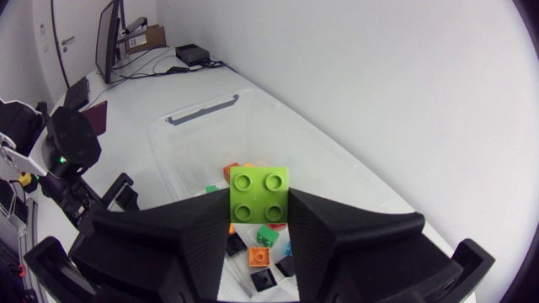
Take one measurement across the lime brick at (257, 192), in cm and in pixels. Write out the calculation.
Real size: about 3.1 cm
Edges: (256, 223), (258, 166)
Size in pixels = sqrt((258 - 256)^2 + (223 - 166)^2) = 57 px
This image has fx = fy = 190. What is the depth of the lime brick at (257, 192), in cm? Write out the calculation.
Distance from the camera = focal length * real size / size in pixels = 190 * 3.1 / 57 = 10.3 cm
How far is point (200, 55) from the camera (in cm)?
82.8
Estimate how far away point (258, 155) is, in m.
0.35
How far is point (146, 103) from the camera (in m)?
0.58
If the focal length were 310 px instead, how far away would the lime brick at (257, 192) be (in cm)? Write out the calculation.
Distance from the camera = focal length * real size / size in pixels = 310 * 3.1 / 57 = 16.9 cm
